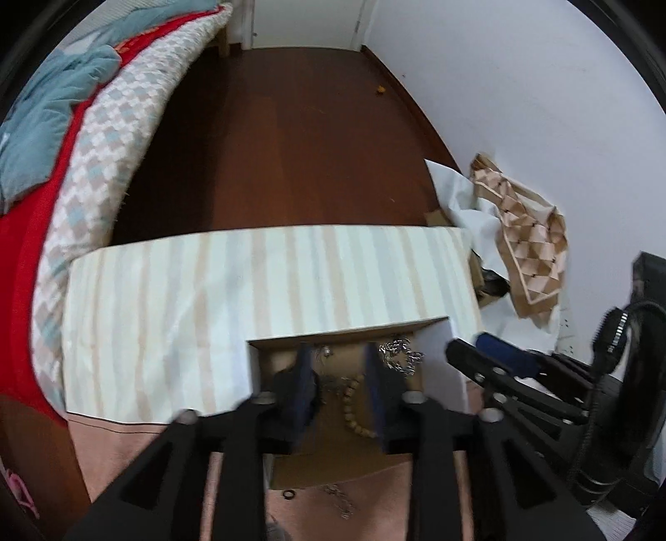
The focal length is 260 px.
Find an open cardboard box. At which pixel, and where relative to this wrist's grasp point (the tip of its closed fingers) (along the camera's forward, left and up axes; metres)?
(250, 366), offset (0.046, 0.063, -0.028)

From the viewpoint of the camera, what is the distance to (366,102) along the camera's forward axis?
113.7cm

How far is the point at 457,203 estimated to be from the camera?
0.68 metres

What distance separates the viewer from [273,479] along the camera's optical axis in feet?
0.51

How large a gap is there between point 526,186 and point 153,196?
4.247 feet

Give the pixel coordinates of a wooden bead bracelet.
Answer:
(353, 401)

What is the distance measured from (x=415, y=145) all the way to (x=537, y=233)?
0.78 meters

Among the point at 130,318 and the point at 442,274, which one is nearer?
the point at 130,318

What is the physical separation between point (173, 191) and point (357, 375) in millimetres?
910

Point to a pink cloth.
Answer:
[125, 441]

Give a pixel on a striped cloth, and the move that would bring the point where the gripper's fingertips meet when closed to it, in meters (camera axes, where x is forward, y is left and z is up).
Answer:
(208, 291), offset (0.117, 0.134, 0.025)

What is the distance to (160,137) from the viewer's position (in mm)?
831

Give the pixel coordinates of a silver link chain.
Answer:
(400, 353)

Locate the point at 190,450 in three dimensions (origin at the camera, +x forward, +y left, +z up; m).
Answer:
(0.051, 0.040, -0.047)

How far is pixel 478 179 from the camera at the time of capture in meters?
0.68

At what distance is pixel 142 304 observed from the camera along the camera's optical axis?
0.23 meters

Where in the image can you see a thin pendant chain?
[324, 352]

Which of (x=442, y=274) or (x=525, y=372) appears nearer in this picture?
(x=525, y=372)

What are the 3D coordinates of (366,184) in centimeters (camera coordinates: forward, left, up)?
(91.9, -12.0, 37.1)

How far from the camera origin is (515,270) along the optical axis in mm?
609

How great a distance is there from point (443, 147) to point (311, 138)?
2.022 ft

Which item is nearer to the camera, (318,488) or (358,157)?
(318,488)

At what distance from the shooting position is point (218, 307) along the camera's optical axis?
0.25 meters
